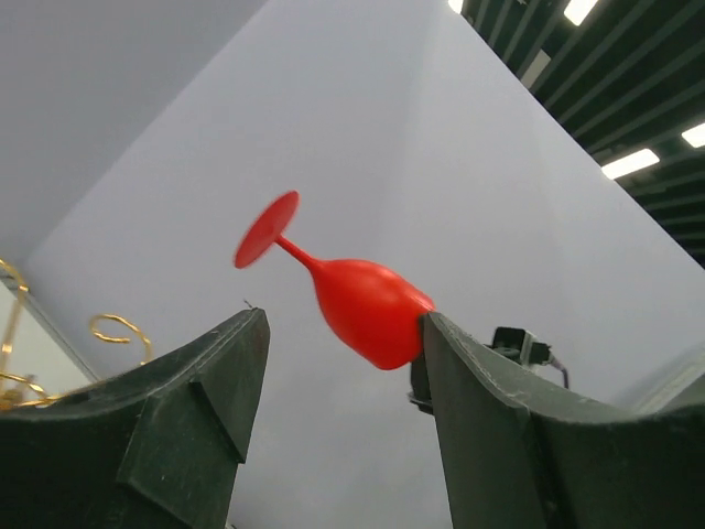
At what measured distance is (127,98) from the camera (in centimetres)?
72.5

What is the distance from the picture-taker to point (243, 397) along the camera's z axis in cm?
12.0

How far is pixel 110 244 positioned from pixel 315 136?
452mm

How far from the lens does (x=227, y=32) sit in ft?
2.547

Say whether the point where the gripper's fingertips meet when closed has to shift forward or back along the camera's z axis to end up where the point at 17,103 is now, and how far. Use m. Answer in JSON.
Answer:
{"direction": "forward", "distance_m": 0.443}

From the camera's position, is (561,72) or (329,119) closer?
(329,119)

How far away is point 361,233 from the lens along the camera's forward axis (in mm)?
807

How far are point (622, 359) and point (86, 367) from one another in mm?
994

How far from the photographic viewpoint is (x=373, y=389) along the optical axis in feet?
2.631

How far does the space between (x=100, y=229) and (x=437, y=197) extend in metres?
0.656

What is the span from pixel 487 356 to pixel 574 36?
307.7 centimetres

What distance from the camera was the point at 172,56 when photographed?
2.388 ft

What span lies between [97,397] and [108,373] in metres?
0.897

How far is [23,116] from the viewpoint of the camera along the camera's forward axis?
24.18 inches

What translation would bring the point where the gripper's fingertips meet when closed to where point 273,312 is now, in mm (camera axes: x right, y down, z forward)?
(-151, 65, 656)

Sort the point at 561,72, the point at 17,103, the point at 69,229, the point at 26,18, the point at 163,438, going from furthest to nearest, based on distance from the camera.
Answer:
the point at 561,72 > the point at 69,229 > the point at 17,103 > the point at 26,18 > the point at 163,438

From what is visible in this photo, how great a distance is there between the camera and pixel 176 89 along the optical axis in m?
0.796

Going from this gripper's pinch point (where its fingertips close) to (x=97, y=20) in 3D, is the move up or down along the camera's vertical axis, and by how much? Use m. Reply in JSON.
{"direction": "up", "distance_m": 0.355}

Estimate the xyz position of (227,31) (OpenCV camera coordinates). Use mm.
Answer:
(-235, -430, 774)

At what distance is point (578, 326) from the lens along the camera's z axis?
0.810 m

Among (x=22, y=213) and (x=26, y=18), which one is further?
(x=22, y=213)

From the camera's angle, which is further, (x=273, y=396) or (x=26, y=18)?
(x=273, y=396)

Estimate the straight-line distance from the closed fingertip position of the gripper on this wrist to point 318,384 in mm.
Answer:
686

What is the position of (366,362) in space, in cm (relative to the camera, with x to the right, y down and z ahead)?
(1.7, 17.3, 80.2)

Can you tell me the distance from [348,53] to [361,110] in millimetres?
108

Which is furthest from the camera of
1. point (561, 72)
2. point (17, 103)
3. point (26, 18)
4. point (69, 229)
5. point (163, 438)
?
point (561, 72)

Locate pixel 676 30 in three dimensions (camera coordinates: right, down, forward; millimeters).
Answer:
(1497, -1116, 2000)
